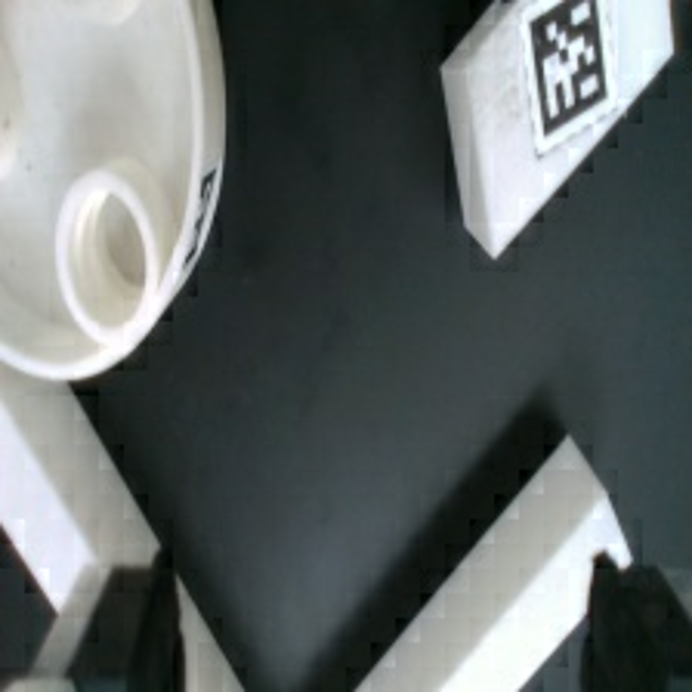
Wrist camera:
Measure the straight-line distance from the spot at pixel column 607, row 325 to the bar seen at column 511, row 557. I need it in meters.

0.066 m

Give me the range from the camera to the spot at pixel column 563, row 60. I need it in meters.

0.146 m

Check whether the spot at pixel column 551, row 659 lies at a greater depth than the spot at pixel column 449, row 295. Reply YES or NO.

YES

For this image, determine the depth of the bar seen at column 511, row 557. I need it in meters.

0.194 m

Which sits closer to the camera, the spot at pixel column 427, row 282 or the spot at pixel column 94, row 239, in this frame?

the spot at pixel column 94, row 239

